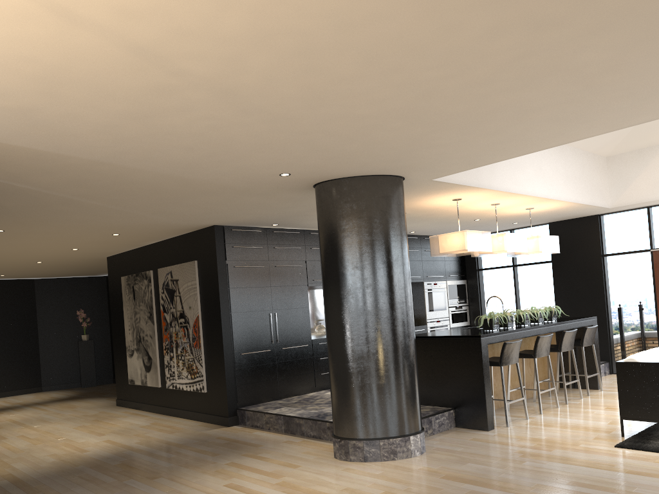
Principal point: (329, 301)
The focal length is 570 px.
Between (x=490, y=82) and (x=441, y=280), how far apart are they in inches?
312

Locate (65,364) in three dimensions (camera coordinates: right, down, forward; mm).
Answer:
(-6473, 1544, 13921)

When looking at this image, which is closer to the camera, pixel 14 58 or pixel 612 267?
pixel 14 58

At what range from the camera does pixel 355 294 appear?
5447 mm

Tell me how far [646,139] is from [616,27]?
666cm

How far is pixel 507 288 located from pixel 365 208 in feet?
21.3

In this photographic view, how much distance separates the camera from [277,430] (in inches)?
280

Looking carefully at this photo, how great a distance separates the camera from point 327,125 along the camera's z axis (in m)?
3.86

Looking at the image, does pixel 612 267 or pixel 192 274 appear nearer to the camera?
pixel 192 274

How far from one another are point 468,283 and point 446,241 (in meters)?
4.89

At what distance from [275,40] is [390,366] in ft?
11.4

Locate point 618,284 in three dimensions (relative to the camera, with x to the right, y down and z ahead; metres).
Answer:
(4.88, -0.28, 9.58)

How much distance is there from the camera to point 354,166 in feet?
16.6

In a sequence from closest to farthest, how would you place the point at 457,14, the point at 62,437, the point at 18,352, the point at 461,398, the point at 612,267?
the point at 457,14
the point at 461,398
the point at 62,437
the point at 612,267
the point at 18,352

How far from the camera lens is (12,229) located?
6.87m

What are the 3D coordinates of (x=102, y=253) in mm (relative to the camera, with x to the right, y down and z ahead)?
(-3916, -834, 9808)

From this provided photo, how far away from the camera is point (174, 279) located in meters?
8.50

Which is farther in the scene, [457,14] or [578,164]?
[578,164]

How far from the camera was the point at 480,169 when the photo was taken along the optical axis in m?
6.51

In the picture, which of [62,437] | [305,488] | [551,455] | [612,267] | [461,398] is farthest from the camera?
[612,267]

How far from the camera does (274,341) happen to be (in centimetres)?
822

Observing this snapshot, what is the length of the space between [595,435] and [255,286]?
467 cm

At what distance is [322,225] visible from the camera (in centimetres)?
561
